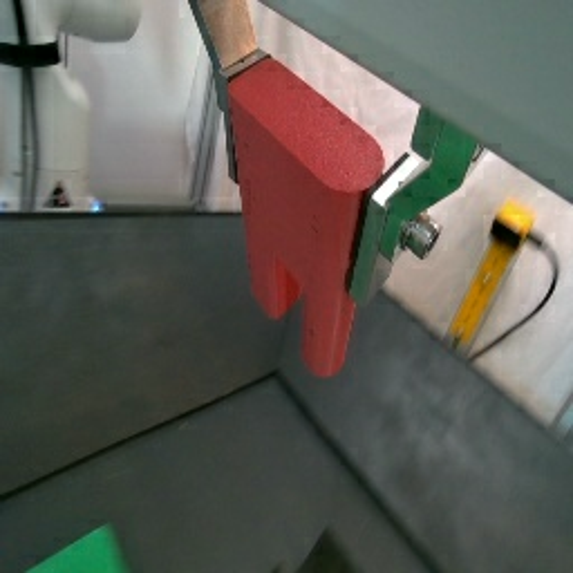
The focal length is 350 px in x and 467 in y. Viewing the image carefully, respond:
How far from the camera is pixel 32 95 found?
0.454 meters

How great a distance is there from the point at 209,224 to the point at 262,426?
0.243 meters

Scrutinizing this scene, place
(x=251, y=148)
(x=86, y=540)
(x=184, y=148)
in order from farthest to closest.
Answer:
(x=184, y=148), (x=86, y=540), (x=251, y=148)

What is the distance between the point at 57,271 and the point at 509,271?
2.063ft

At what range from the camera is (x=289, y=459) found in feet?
1.610

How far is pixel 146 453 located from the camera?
0.426 m

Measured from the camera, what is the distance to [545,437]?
0.458m

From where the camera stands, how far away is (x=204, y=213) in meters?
0.543

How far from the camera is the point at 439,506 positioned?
460 mm

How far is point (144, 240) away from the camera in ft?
1.532

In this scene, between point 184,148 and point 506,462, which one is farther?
point 184,148

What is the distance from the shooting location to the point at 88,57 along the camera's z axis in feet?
2.711

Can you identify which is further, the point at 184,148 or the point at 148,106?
the point at 184,148

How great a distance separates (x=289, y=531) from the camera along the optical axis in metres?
0.417

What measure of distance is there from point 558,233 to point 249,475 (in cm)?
51.3

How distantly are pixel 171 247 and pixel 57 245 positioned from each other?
0.461 ft

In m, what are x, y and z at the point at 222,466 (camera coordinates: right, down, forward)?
(-0.073, 0.171, 0.447)

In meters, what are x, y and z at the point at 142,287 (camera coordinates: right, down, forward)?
(-0.180, -0.001, 0.457)

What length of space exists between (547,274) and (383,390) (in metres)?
0.280

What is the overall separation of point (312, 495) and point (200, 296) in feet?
0.848

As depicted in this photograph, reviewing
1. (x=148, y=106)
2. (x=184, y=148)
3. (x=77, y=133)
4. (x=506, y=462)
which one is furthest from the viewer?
(x=184, y=148)

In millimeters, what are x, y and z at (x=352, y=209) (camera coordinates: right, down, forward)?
(22, -18, 106)
